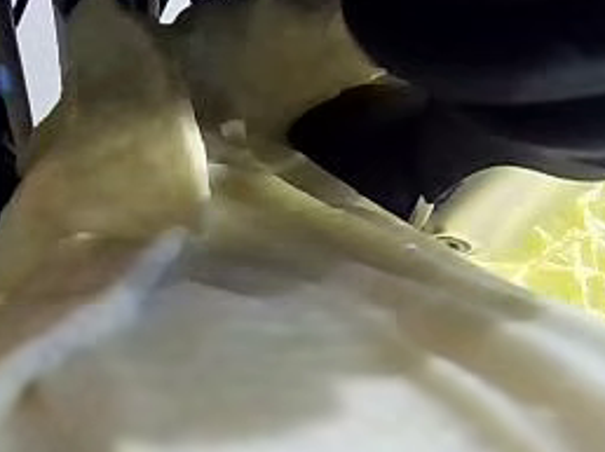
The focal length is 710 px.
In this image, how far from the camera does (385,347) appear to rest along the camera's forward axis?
0.239ft

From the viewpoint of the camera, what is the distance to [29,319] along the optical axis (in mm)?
70

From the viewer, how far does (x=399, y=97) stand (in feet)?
0.307

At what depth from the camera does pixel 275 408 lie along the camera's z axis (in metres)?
0.064

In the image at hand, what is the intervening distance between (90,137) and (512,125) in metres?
0.049

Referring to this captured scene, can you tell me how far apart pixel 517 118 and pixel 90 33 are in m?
0.054

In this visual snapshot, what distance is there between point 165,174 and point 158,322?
0.019 meters

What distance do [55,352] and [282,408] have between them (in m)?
0.023

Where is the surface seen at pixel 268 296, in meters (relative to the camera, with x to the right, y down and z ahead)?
(-0.004, 0.008, 0.076)

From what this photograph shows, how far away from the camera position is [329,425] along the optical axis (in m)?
0.064

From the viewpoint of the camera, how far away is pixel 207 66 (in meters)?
0.090

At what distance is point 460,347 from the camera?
0.236 ft

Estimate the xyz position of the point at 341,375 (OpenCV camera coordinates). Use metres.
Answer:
(0.004, 0.015, 0.069)

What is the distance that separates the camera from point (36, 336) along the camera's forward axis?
6.8 cm

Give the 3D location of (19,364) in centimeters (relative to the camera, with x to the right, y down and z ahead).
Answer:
(-2.7, 1.3, 6.5)

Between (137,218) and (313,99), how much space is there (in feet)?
0.090

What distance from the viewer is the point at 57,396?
0.208ft
